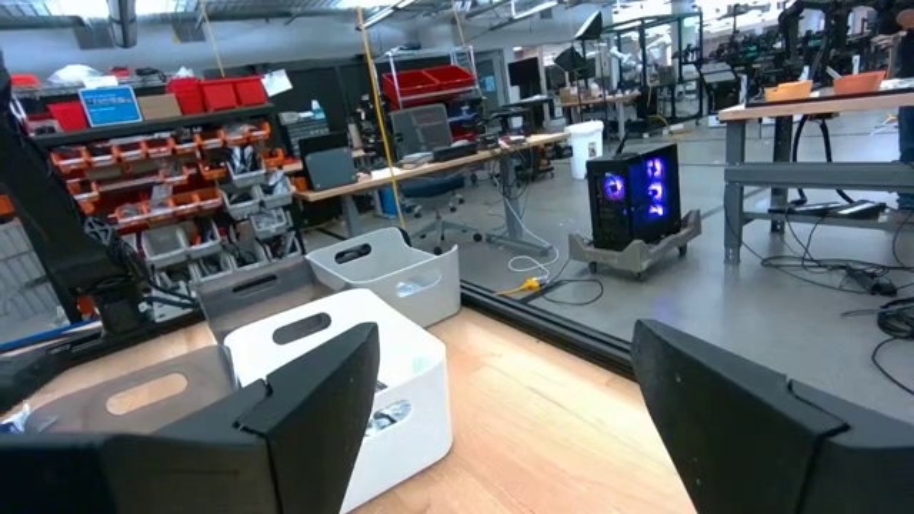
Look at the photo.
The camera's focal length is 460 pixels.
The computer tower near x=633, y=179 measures 53.8 cm across.
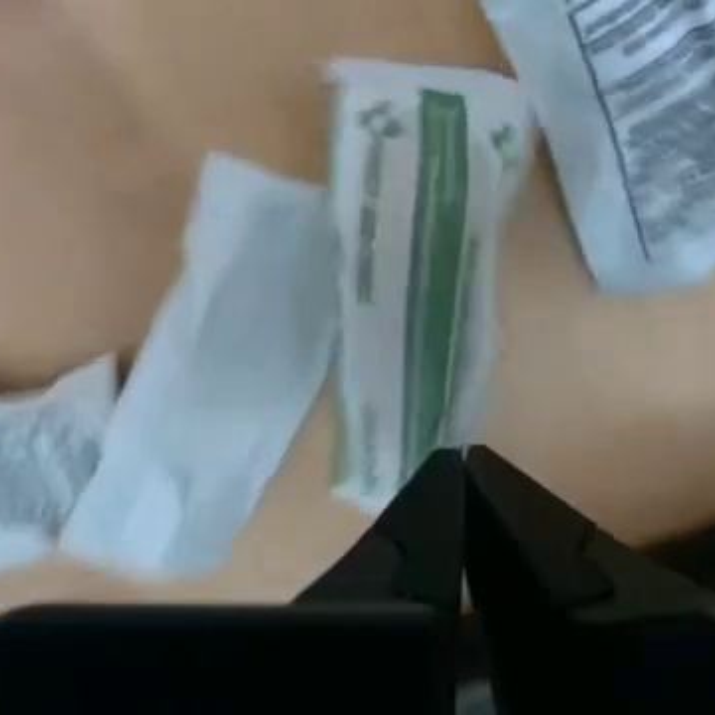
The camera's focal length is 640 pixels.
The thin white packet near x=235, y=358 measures 3.4 cm across.
